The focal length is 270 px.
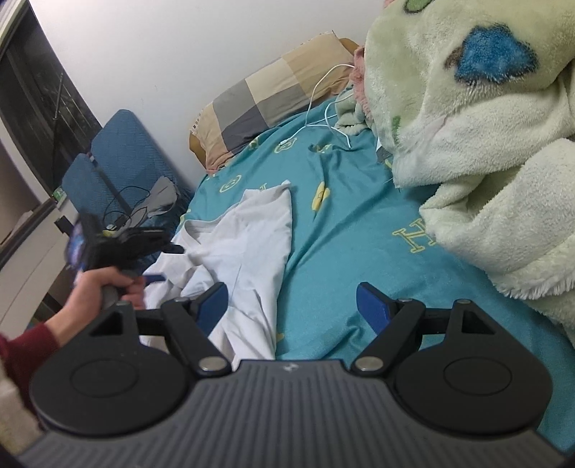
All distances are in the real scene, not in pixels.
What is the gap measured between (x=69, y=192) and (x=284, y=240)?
1.618 metres

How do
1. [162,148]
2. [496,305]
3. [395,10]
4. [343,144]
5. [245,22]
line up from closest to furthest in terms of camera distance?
[496,305] < [395,10] < [343,144] < [245,22] < [162,148]

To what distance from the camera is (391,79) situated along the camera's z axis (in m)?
0.241

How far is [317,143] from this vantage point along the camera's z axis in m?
0.596

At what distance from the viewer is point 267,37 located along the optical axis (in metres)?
0.958

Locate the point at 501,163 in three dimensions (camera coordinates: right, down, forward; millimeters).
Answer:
(124, -36, 119)

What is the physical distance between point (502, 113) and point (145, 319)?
201mm

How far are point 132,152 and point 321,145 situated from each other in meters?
1.095

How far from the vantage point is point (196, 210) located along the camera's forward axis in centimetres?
71.2

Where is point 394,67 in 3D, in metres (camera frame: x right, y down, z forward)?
(0.107, -0.164, 0.233)

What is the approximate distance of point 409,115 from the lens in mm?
228

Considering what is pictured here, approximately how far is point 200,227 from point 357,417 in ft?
1.829

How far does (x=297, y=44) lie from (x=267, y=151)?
0.624 m

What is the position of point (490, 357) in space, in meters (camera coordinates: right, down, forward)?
(0.051, 0.035, 0.048)

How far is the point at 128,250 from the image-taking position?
27.0 cm

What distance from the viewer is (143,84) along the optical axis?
1.039 m

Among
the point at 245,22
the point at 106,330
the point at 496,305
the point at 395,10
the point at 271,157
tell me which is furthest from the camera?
the point at 245,22

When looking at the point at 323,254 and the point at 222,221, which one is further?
the point at 222,221

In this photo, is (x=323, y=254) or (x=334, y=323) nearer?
(x=334, y=323)

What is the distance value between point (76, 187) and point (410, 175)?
1689 mm

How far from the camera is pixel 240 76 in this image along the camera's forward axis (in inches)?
41.35

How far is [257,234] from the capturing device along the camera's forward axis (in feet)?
1.213

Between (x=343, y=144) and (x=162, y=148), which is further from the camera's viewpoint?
(x=162, y=148)
